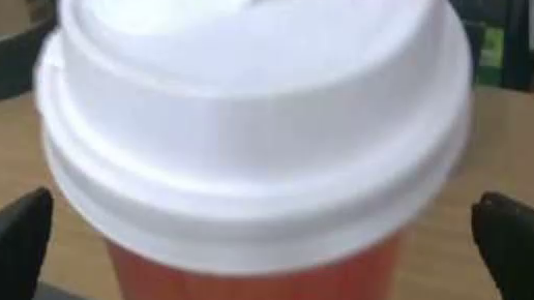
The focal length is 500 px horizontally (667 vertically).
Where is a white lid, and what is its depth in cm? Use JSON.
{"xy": [271, 138], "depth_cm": 7.8}
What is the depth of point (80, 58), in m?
0.089
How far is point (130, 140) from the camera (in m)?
0.084
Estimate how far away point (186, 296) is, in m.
0.096
